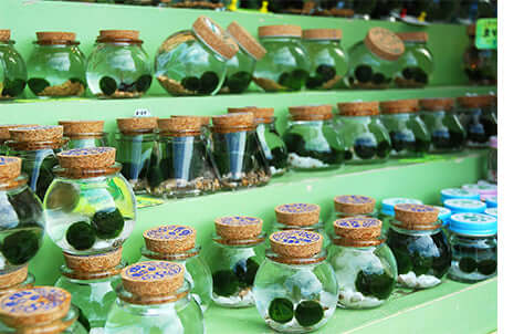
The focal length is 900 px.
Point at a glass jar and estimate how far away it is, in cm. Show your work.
Location: (88, 202)
Edges: (88, 148), (90, 253)
Size in pixels = sqrt((90 - 88)^2 + (253 - 148)^2) = 105 px
True size ≈ 10.3 cm
Depth = focal length * true size / size in pixels = 900 * 10.3 / 105 = 88.3 cm
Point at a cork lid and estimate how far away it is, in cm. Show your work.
Location: (170, 239)
Edges: (144, 239), (196, 238)
Size in pixels = sqrt((196 - 144)^2 + (239 - 238)^2) = 52 px
True size ≈ 5.4 cm
Depth = focal length * true size / size in pixels = 900 * 5.4 / 52 = 93.5 cm
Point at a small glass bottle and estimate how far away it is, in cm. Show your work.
Location: (362, 263)
Edges: (354, 217), (369, 308)
Size in pixels = sqrt((369 - 354)^2 + (308 - 217)^2) = 92 px
True size ≈ 10.1 cm
Depth = focal length * true size / size in pixels = 900 * 10.1 / 92 = 98.8 cm
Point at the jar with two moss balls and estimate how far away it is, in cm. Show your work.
Location: (118, 65)
Edges: (118, 30), (118, 97)
Size in pixels = 97 - 30 = 67 px
True size ≈ 8.4 cm
Depth = focal length * true size / size in pixels = 900 * 8.4 / 67 = 112.8 cm
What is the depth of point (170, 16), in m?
1.257
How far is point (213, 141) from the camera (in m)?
1.105
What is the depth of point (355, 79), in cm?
144.2
